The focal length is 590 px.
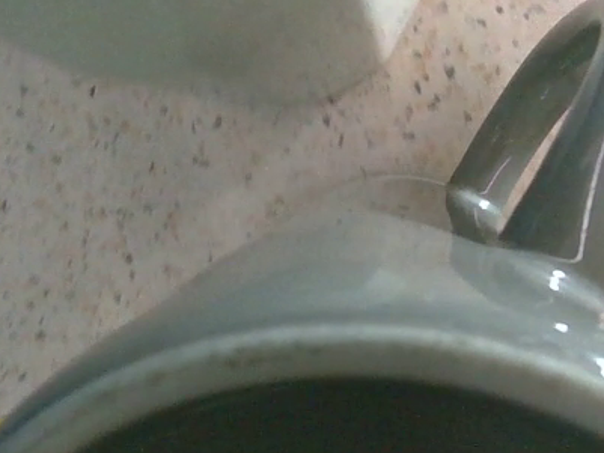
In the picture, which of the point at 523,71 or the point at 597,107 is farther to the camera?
the point at 523,71

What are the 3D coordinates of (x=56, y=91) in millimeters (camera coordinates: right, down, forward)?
(-67, -37, 168)

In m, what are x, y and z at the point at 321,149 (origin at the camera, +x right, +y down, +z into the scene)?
(0.005, -0.020, 0.156)

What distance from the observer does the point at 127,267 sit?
0.569 feet

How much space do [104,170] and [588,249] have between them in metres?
0.138

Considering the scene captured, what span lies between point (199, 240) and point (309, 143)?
0.136 ft

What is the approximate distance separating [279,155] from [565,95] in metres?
0.078

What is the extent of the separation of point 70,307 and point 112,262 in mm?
20

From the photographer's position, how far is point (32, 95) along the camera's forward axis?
170 mm

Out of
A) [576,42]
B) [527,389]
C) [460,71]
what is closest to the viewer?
[527,389]

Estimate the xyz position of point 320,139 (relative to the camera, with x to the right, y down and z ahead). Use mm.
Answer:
(5, -23, 156)

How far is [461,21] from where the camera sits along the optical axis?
0.468ft

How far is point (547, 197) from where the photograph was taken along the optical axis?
6.5 centimetres

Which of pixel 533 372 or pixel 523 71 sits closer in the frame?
pixel 533 372

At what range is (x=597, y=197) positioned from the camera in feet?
0.205

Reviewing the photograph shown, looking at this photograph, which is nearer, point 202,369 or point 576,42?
point 202,369

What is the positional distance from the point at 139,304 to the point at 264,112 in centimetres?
6.7

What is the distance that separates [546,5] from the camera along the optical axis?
0.452 feet

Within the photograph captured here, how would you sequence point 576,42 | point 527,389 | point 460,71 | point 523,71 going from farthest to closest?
point 460,71 → point 523,71 → point 576,42 → point 527,389

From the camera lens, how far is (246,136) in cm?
15.9

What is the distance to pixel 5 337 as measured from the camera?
186 millimetres

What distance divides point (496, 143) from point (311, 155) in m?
0.054

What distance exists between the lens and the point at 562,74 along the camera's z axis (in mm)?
100
